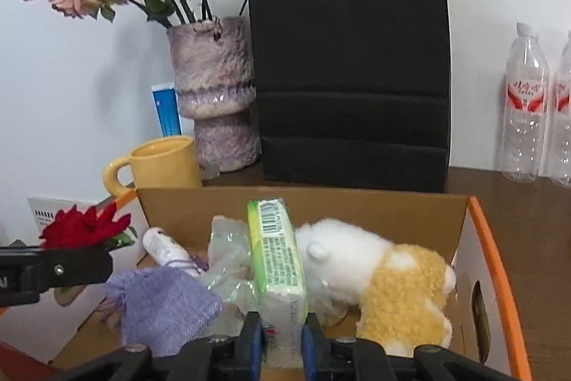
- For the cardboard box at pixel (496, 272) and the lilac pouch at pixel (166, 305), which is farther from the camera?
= lilac pouch
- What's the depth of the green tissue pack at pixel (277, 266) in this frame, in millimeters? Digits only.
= 135
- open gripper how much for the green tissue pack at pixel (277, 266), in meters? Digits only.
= 0.016
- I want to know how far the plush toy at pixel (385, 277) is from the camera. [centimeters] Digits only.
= 23.8
